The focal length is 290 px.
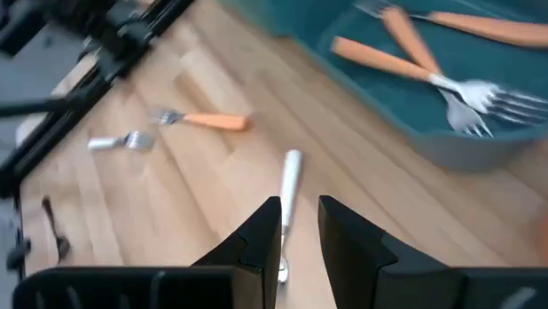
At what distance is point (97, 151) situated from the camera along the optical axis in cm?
51.0

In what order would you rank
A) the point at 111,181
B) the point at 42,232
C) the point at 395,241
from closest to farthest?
the point at 395,241, the point at 111,181, the point at 42,232

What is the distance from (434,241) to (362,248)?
0.686 ft

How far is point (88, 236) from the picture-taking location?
1.444 ft

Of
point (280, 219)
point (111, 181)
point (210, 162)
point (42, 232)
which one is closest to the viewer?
point (280, 219)

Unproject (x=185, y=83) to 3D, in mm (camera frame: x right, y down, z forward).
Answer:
(-142, -115, 466)

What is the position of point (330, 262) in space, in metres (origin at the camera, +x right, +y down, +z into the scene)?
(0.019, 0.036, 0.097)

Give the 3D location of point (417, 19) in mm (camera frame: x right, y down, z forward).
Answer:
(159, -149, 319)

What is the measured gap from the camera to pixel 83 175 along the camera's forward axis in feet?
1.65

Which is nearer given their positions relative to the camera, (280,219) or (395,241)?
(395,241)

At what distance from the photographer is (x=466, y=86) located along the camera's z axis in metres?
0.27

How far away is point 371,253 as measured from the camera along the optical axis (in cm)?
6.6

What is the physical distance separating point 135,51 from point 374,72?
1.463 ft

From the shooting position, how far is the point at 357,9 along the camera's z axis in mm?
350

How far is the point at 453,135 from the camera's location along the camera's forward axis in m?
0.16

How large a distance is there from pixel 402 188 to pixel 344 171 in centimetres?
5.7

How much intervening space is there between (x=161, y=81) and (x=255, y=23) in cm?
19.5

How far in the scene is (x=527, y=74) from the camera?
25.3 centimetres

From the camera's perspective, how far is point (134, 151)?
1.521 feet

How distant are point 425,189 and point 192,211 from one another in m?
0.27

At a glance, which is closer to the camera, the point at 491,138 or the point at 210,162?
the point at 491,138

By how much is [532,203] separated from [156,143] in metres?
0.45

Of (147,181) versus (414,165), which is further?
(147,181)
